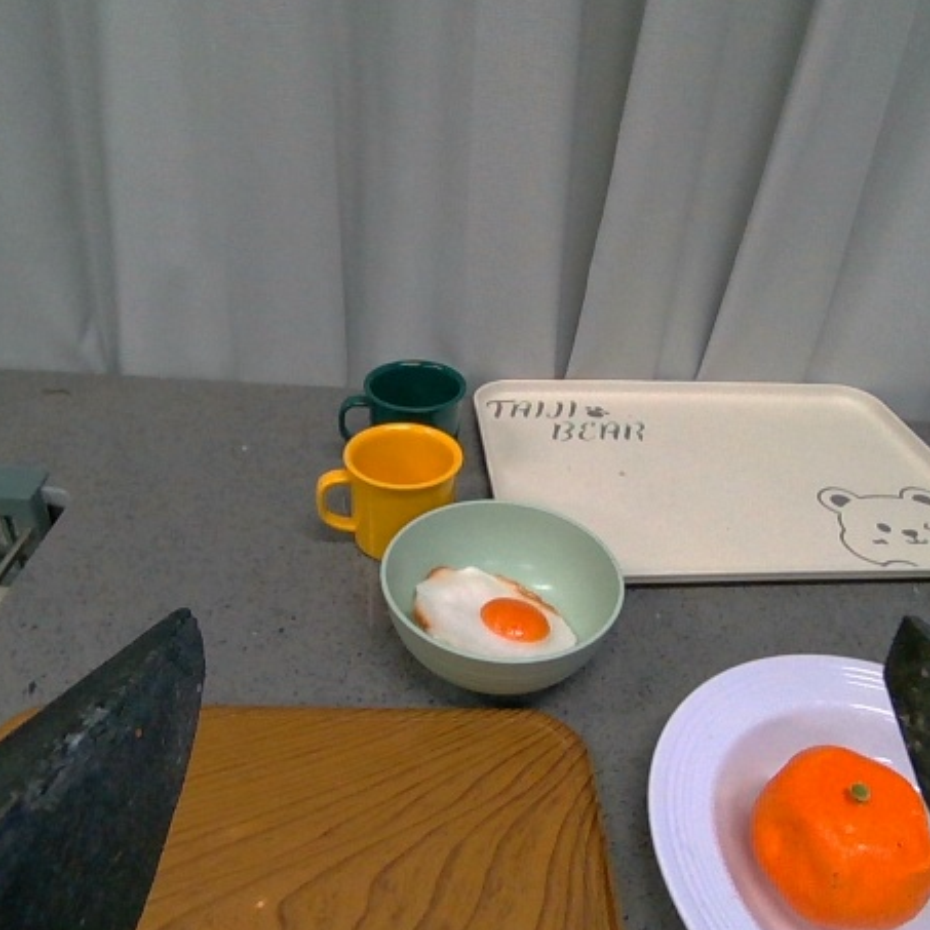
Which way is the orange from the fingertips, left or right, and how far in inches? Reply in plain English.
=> Close to 5.7 inches right.
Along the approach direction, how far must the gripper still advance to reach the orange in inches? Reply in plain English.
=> 5.3 inches or so.
